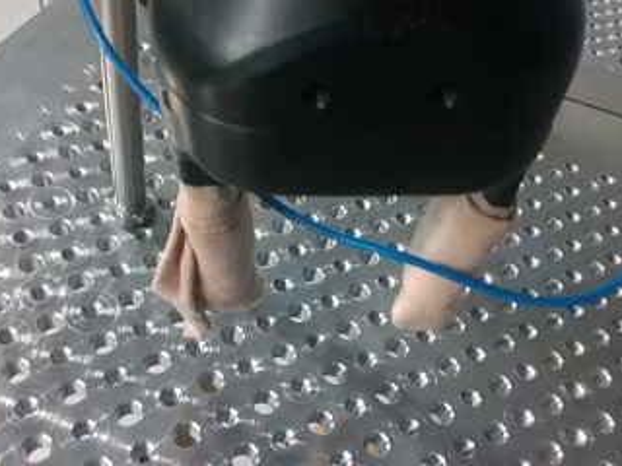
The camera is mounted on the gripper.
Prompt: camera to the thin metal post at pixel column 125, row 117 distance pls
Measure in cm. Tell me briefly.
Response: Close to 20.6 centimetres.

Prompt: What is the direct line distance between the spot at pixel column 142, row 373 and the thin metal post at pixel column 125, row 117, in cm? Tell me briefly.
Response: Around 8.9 centimetres, point to point.

Prompt: From where this photo was taken, how far away is the spot at pixel column 142, row 373, in cm? Tell me briefly.
Response: 20.0 centimetres, roughly.

Prompt: Find the depth of the spot at pixel column 582, row 164. Measure in cm. Answer in a sentence.
Response: Its depth is about 32.8 centimetres.

Prompt: From where this photo was taken, how far away is the spot at pixel column 243, row 418, in cm? Answer in a sentence.
Response: It's about 19.7 centimetres away.

Prompt: How far off is the spot at pixel column 523, row 441 from whoever took this picture, in cm? Tell me briefly.
Response: Approximately 21.1 centimetres.

